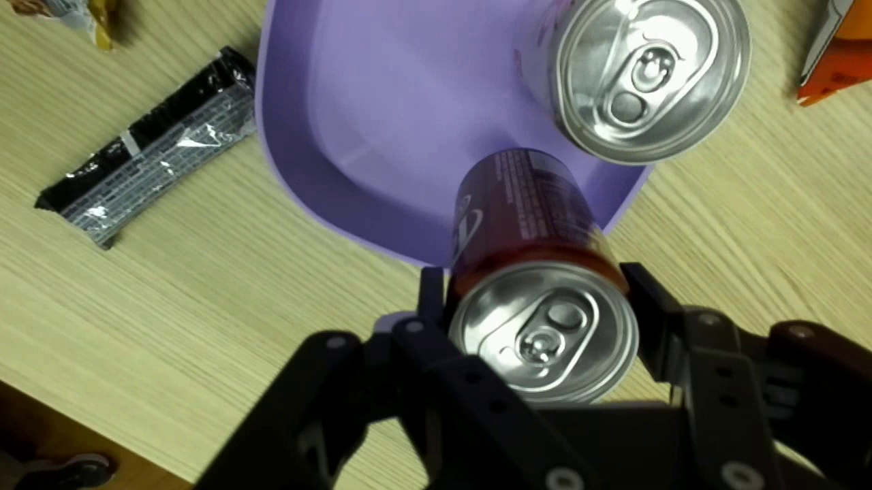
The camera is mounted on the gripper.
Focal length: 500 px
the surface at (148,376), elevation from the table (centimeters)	0
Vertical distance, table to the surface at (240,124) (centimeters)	2
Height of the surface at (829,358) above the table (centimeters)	17
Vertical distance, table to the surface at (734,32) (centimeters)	11
